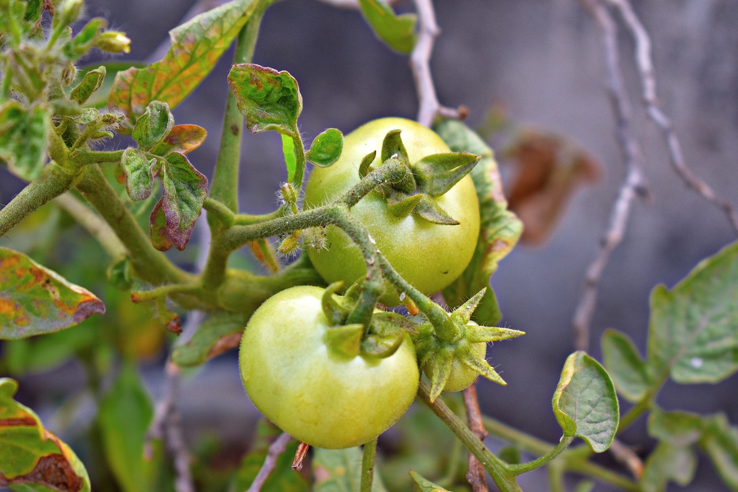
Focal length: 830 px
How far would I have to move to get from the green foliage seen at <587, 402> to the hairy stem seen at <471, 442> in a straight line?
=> 0.042m
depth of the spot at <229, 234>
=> 0.234m
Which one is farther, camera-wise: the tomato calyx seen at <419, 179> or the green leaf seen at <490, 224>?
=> The green leaf
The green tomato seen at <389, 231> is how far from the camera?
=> 0.230m
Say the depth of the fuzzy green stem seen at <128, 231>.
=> 0.256m
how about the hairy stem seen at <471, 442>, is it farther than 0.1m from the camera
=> Yes
